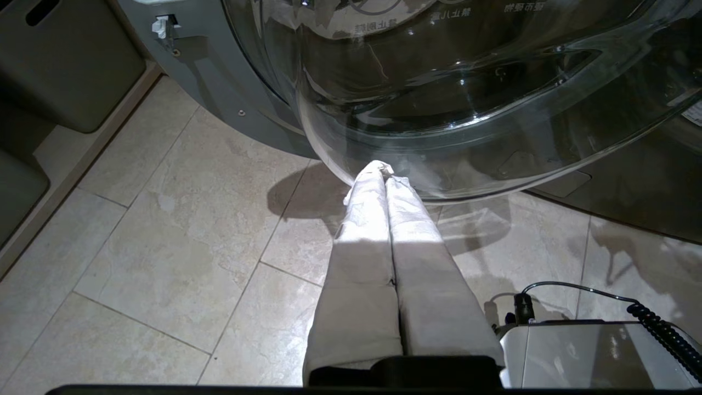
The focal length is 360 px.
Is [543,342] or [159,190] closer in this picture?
[543,342]

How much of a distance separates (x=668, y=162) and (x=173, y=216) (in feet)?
3.122

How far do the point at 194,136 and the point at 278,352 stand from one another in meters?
0.553

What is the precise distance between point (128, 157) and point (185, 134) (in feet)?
0.460

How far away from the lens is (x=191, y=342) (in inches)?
27.54

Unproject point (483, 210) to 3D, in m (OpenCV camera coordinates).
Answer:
(0.294, 0.016, 0.792)

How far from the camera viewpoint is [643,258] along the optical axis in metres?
0.755

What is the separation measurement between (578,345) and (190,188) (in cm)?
79.9

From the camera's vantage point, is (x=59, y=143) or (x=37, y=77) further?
(x=59, y=143)

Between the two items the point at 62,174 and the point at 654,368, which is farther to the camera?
the point at 62,174

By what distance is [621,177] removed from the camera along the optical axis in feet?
2.123

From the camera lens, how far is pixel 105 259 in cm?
76.0

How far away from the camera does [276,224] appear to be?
2.606ft

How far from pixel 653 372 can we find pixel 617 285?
1.007ft

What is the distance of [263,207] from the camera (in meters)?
0.810

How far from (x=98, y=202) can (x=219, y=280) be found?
1.144 ft

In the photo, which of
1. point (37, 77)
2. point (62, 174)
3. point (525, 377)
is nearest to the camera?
point (525, 377)

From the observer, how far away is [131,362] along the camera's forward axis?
2.247 feet

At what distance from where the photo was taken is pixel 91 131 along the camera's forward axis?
83.4 cm

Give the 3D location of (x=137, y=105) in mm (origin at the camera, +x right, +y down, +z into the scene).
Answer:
(-551, -254, 916)

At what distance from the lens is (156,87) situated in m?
0.942

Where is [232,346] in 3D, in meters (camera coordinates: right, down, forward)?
(-0.232, 0.280, 0.697)

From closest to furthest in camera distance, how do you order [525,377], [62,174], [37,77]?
1. [525,377]
2. [37,77]
3. [62,174]
